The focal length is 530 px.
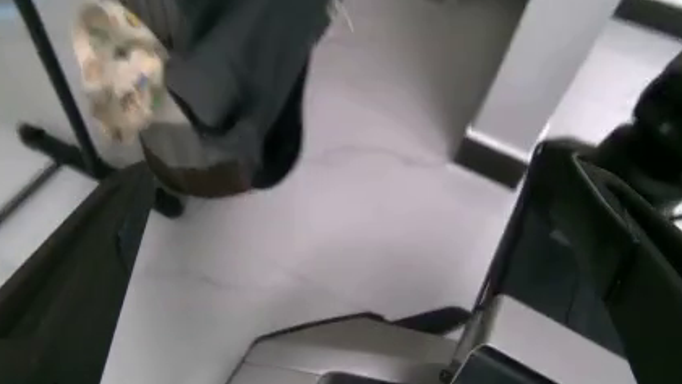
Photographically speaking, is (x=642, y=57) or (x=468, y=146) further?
(x=642, y=57)

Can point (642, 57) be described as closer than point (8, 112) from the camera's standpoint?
No

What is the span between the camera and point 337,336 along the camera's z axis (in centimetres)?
65.4

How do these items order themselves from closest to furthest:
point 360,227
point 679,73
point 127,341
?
point 679,73 → point 127,341 → point 360,227

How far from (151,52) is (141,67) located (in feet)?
0.07

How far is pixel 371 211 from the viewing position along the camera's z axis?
3.536 feet

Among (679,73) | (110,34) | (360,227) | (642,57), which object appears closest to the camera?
(679,73)

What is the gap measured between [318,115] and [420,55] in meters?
0.36

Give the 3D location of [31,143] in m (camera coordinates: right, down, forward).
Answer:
(-0.641, -0.101, 1.047)

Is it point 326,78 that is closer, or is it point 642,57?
point 326,78

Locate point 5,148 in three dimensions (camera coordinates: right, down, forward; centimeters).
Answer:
(-71.2, -9.3, 106.8)

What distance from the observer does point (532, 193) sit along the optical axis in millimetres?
542

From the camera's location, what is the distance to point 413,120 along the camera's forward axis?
1.24m

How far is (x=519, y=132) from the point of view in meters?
1.06

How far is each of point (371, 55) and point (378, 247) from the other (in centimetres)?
56.2

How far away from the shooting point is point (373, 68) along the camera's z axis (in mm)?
1329

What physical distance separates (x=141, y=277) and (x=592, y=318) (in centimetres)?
74.4

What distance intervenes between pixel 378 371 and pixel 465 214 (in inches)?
21.34

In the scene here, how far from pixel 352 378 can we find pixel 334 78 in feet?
2.72

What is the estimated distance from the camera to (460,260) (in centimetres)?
103.9

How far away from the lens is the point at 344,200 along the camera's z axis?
1.08 metres

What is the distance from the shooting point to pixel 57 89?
2.782 ft

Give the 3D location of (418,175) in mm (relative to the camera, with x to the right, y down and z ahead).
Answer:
(166, -35, 1147)
